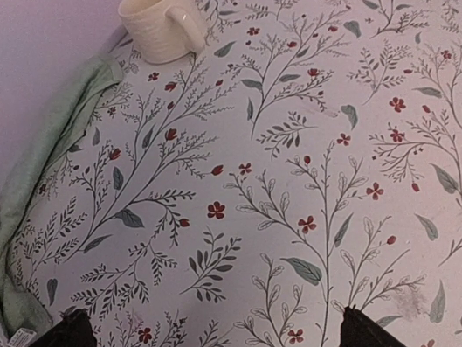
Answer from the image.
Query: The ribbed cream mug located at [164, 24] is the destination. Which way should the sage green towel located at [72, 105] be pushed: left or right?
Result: right
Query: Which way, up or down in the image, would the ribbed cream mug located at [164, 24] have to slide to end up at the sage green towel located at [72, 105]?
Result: down
